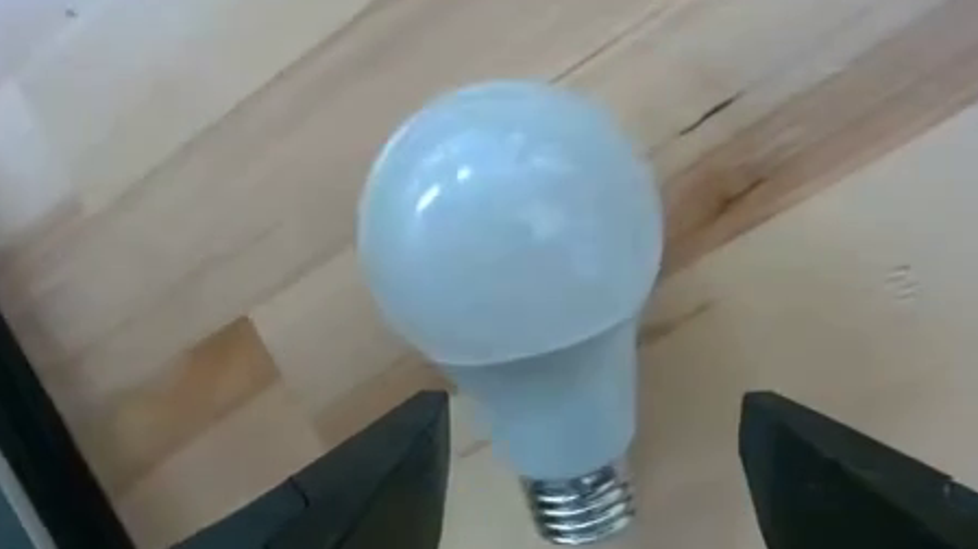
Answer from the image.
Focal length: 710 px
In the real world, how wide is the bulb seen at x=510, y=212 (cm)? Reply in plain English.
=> Side to side, the width of the bulb seen at x=510, y=212 is about 4.8cm.
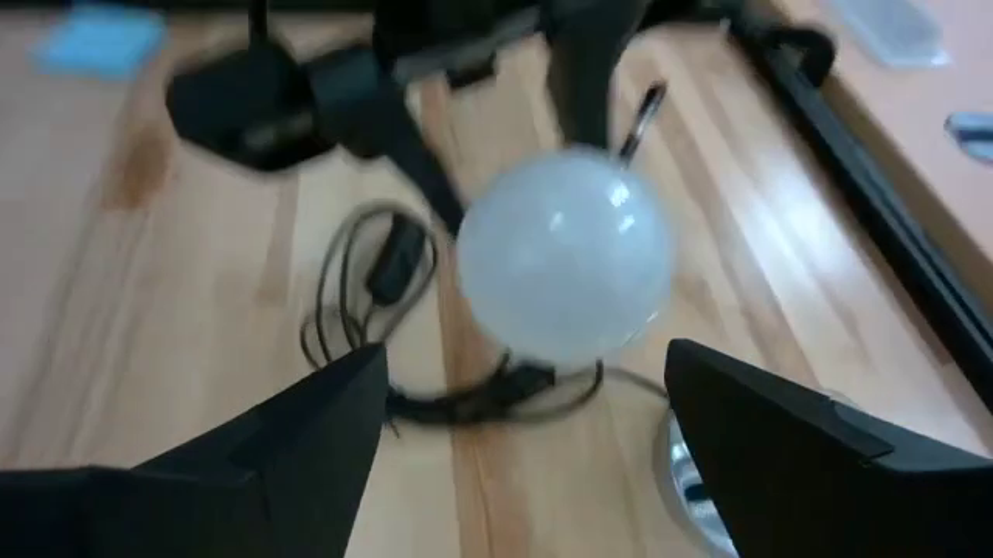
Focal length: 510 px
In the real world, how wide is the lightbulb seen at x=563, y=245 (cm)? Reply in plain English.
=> Side to side, the width of the lightbulb seen at x=563, y=245 is about 6.2cm.
